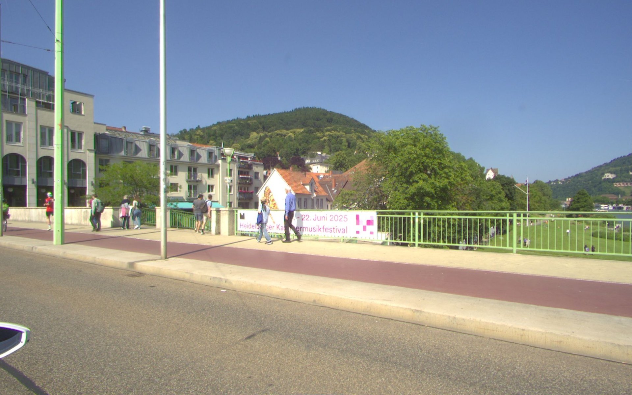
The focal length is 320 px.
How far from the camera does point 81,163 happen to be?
132ft

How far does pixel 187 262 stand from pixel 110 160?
44.2 meters

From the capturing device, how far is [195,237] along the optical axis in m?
12.8

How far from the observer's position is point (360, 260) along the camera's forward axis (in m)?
7.61

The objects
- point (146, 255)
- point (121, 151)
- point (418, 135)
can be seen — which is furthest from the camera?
point (121, 151)

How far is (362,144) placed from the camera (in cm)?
3571

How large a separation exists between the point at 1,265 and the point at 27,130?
122 feet

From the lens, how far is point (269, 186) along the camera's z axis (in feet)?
173

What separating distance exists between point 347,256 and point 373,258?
723mm

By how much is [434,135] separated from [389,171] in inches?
282

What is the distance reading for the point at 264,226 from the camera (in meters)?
10.5

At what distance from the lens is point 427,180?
93.3 ft

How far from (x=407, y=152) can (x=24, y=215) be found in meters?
31.1

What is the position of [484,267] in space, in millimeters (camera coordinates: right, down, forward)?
(3454, 1272, 6654)

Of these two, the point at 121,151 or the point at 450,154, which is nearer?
the point at 450,154

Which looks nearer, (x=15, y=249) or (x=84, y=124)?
(x=15, y=249)

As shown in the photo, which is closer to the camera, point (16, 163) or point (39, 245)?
point (39, 245)

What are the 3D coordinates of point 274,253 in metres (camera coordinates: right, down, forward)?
(-1.13, 1.30, 8.70)

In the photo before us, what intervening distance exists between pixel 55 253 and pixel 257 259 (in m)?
6.98

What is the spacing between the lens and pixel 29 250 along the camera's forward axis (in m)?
11.1

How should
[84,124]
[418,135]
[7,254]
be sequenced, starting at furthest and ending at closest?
[84,124] > [418,135] > [7,254]

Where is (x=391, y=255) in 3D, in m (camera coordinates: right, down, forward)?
(1.92, 1.28, 8.32)

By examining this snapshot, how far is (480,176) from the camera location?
165ft
